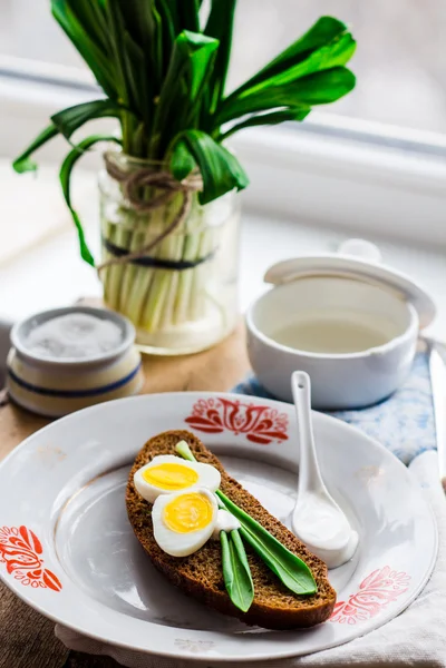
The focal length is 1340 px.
will need to grip the small ceramic jar at (338, 326), how wide is it
In inches, please. -> 4 in.
Judging by the image, how wide do you think the glass jar at (173, 266) is? In inches, please. -> 4 in.
What is the maximum extent of the white ceramic spoon at (313, 493)? In inches, please. -> 5 in.
How long is the jar lid at (356, 268)? In inches, please. -> 4 in.
